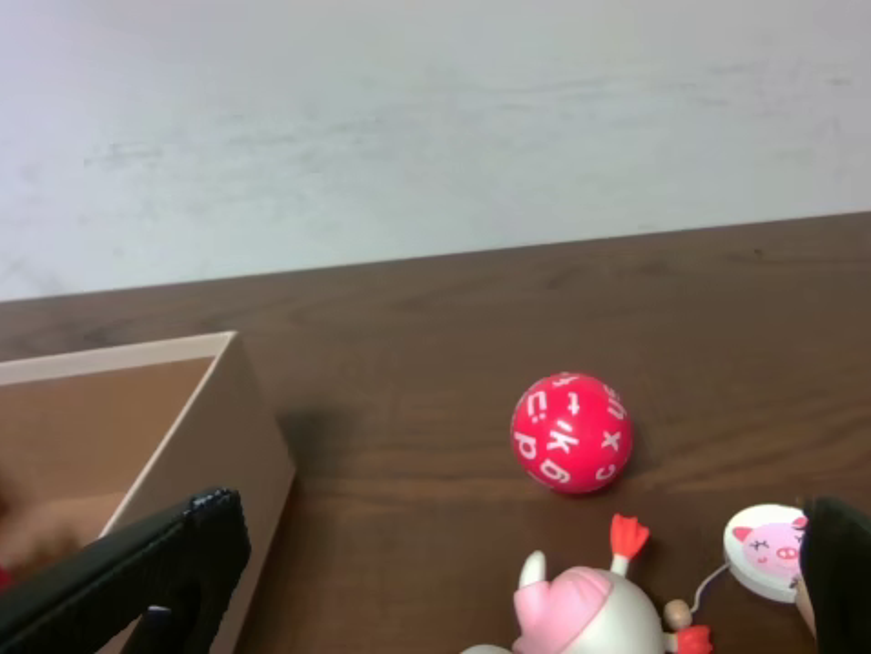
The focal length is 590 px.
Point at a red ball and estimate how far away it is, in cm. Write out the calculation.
Location: (571, 423)
Edge pixels: (512, 432), (631, 432)
Size in the image = 631 - 512 = 119 px
Physical size: about 5.9 cm
Depth = focal length * physical size / size in the image = 590 * 5.9 / 119 = 29.3 cm
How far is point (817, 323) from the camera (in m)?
0.429
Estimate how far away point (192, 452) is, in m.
0.255
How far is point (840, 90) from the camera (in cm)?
53.0
